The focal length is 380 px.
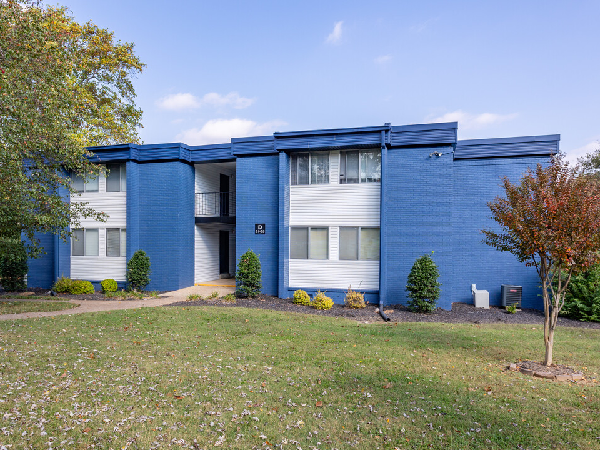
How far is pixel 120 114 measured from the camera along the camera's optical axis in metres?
22.5

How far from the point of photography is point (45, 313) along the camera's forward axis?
10503mm

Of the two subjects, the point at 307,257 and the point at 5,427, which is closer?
the point at 5,427

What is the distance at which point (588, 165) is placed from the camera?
78.8 feet

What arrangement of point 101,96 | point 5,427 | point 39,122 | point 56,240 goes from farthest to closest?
point 101,96, point 56,240, point 39,122, point 5,427

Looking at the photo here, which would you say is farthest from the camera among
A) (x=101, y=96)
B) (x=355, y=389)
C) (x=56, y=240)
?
(x=101, y=96)

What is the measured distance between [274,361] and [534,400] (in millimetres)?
3726

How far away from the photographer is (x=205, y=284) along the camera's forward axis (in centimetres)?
1610

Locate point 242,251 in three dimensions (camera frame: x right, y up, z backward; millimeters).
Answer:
(-2077, -962, -13712)

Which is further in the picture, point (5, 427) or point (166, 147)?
point (166, 147)

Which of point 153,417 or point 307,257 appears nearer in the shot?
point 153,417

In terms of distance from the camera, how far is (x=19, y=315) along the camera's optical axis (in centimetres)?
1016

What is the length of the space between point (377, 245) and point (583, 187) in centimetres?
708

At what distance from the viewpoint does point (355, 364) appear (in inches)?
246

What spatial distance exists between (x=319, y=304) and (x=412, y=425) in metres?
7.72

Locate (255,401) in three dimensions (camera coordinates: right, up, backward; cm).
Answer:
(-56, -220, -471)

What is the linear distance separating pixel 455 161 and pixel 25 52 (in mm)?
12964

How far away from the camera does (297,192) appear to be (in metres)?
13.4

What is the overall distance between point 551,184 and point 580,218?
71 cm

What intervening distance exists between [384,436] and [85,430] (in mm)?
3102

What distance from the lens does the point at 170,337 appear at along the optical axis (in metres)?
7.77

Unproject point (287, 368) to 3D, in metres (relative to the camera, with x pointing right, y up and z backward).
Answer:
(-0.20, -2.28, -6.02)

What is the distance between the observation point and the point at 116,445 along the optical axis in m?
3.67
